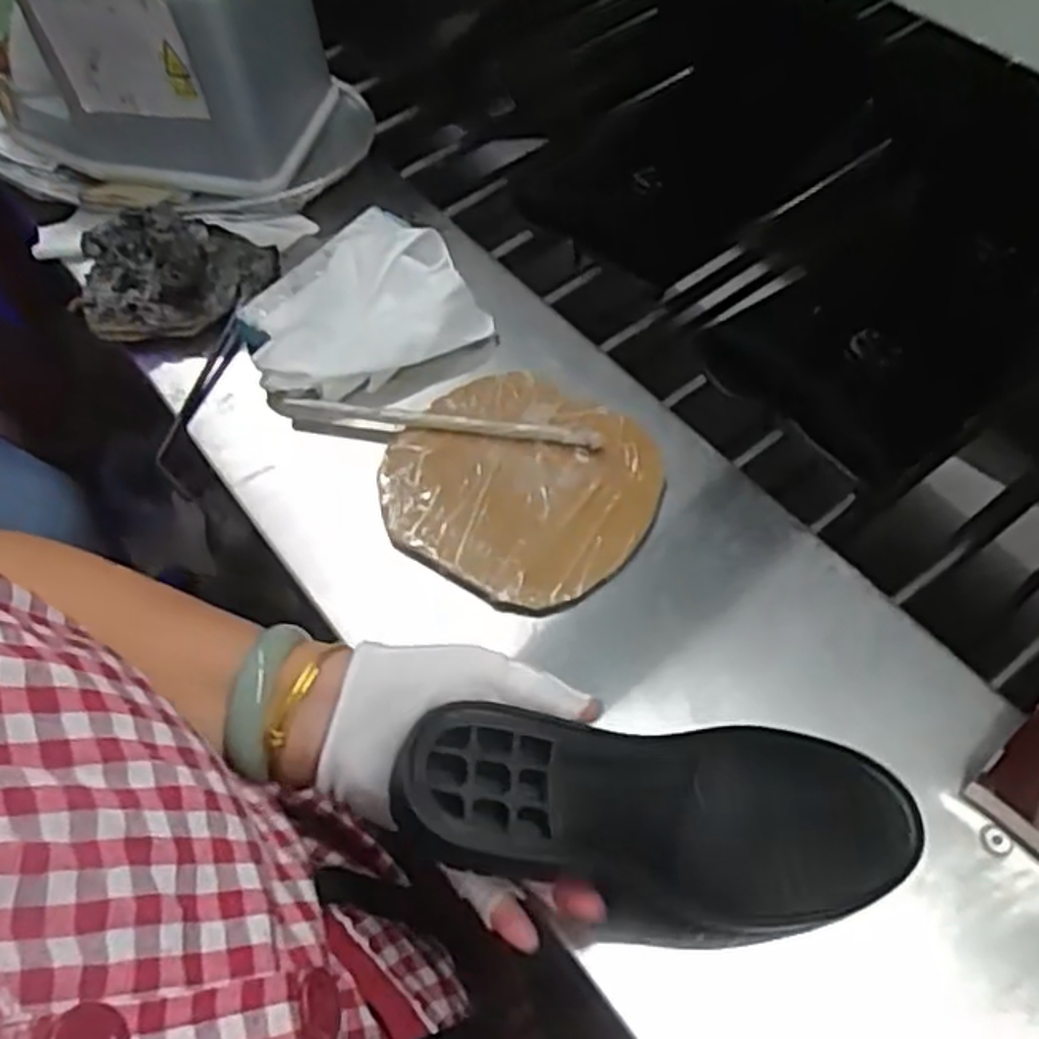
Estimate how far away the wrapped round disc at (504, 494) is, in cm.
53.8
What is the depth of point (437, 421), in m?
0.556
